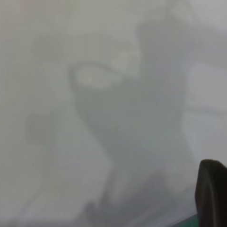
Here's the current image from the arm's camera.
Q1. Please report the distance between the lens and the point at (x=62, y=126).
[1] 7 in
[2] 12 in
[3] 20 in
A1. [2] 12 in

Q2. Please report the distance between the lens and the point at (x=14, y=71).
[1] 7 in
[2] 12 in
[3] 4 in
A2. [2] 12 in

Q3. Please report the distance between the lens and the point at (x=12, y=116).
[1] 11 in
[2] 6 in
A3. [1] 11 in

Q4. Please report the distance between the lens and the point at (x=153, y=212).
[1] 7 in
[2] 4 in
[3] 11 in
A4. [3] 11 in

